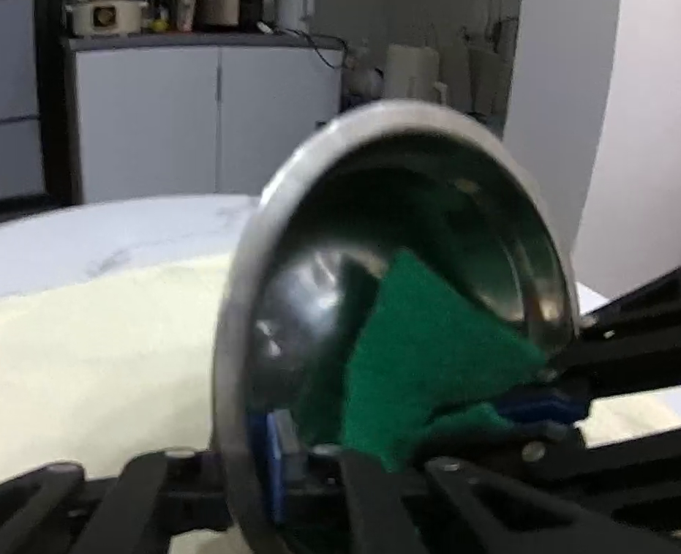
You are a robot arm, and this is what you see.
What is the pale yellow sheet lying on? The pale yellow sheet is lying on a white table.
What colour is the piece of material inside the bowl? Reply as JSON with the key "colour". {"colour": "green"}
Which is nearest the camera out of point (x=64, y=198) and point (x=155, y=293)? point (x=155, y=293)
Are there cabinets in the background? Yes, there are white cabinets in the background.
